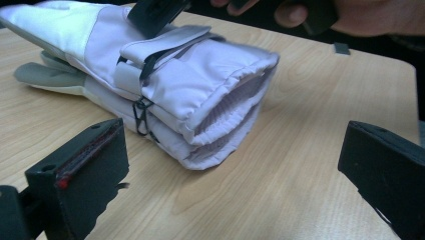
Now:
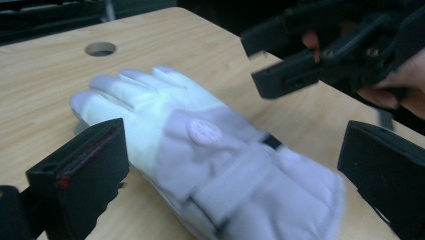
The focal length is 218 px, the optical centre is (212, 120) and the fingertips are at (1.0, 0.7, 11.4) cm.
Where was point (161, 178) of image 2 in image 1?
[91, 55]
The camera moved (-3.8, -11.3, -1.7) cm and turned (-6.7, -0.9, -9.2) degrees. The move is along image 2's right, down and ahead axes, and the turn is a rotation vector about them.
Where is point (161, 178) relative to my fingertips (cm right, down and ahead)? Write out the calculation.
Match in image 1: (91, 55)
Lens distortion: small
Corrected for the turn = (91, 55) rotated by (6.7, 0.9, 9.2) degrees = (104, 7)
Shift in y = 7 − 178 = -171 px
Pixels from centre = 7 − 120 = -113 px
Depth = (focal length × move down − pixels from centre × move ahead) ÷ shift = (218 × (-11.3) − (-113) × (-1.7)) ÷ (-171) = (-2463.4 − 192.1) ÷ (-171) = -2655.5 ÷ (-171) = 15.5 cm
Right of the camera = (x − centre x) × depth ÷ focal length = (161 − 212) × 15.5 ÷ 218 = -3.6 cm
Down from the camera = (y − centre y) × depth ÷ focal length = (178 − 120) × 15.5 ÷ 218 = 4.1 cm
From the fingertips = (right, down, depth) − fingertips = (-3.6, 4.1, 15.5) − (1.0, 0.7, 11.4) = (-4.6, 3.4, 4.1) cm
Between the fingers? no
